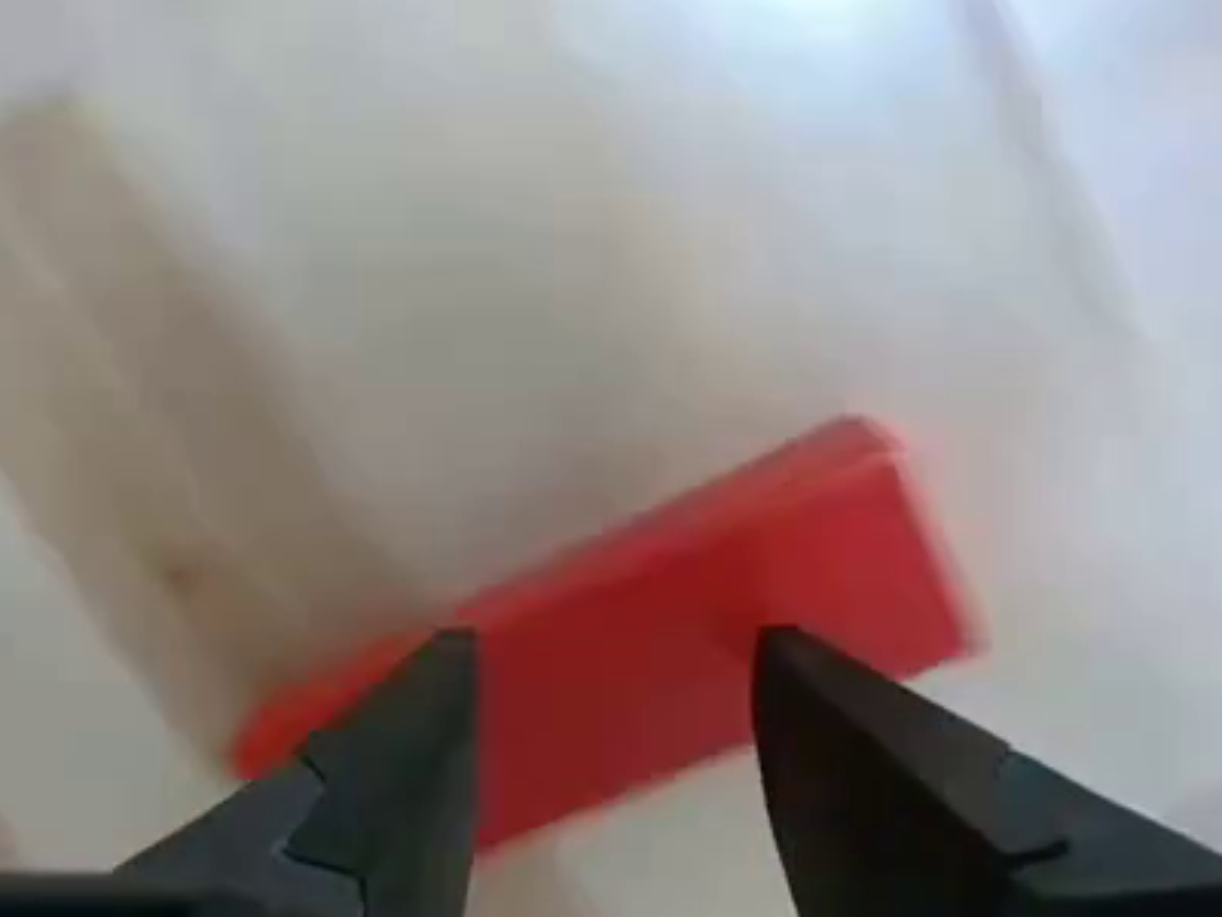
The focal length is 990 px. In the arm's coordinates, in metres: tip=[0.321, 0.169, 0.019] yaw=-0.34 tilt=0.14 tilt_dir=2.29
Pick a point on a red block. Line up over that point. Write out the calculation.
Red block: pixel (597, 652)
Where the gripper would land: (616, 647)
Gap right in the image: about -0.003 m
Gap up in the image: about -0.001 m
Image right, in the arm's axes = (cos(yaw), sin(yaw)) = (cos(-0.34), sin(-0.34)) = (0.943, -0.333)
Image up, in the arm's axes = (-sin(yaw), cos(yaw)) = (0.333, 0.943)
Move = gap right * image right + gap up * image up = -0.003 * (0.943, -0.333) + (-0.001) * (0.333, 0.943) = (-0.003, 0.000) m
Target = tip + move = (0.321, 0.169) + (-0.003, 0.000) = (0.318, 0.169) m
Length of the move = sqrt((-0.003)^2 + 0.000^2) = 0.003 m
Lined up already (within 0.02 m)? 0.003 < 0.02, so yes
